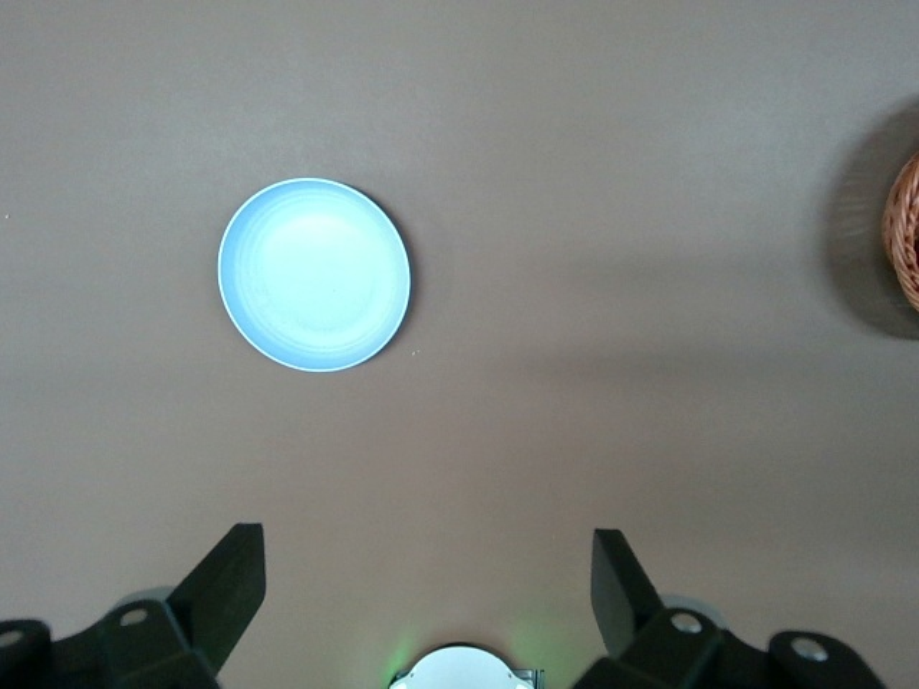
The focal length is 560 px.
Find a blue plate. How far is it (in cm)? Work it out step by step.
Location: (313, 274)
Opposite edges: (314, 178), (314, 372)
Size in the image = 372 - 178 = 194 px
Real size ~ 20.0 cm
Distance from the camera = focal length * real size / size in the image = 560 * 20.0 / 194 = 57.7 cm
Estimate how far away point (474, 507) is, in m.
0.659
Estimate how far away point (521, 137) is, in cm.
55.1
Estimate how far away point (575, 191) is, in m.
0.563
